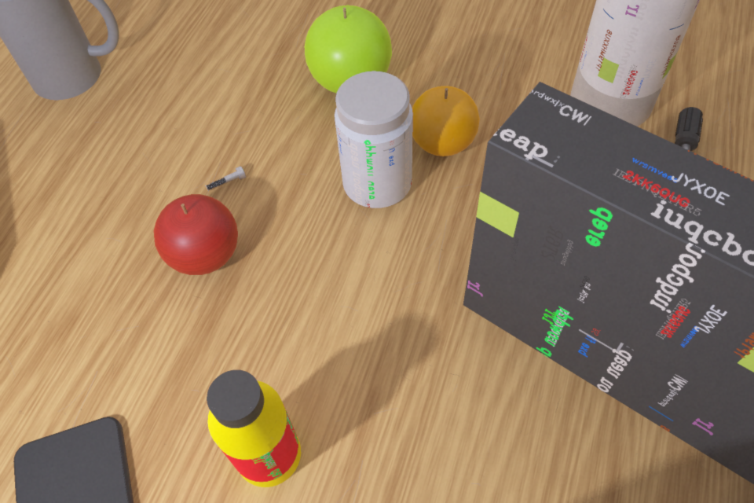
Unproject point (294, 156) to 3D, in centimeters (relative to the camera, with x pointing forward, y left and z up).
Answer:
(62.5, 7.6, 8.6)

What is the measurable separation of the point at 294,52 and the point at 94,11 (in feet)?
0.77

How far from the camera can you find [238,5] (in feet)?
2.43

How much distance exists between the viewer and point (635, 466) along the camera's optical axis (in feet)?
1.53

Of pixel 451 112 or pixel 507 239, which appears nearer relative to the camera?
pixel 507 239

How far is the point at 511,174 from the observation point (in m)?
0.38

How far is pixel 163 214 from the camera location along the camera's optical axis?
52.7 centimetres

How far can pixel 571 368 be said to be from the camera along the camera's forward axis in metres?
0.50

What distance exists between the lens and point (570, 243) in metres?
0.39

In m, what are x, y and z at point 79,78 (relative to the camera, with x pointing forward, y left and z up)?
(0.666, 0.289, 0.168)

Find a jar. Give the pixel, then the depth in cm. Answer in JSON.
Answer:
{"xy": [375, 138], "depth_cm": 51.3}

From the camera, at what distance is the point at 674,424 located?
466mm

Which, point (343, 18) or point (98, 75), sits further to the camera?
point (98, 75)

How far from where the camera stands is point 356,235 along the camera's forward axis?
0.58m

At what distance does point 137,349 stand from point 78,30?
1.057 ft

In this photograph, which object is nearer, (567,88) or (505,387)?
(505,387)

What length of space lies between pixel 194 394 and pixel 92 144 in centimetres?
27.9

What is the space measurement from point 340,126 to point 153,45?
0.992 feet
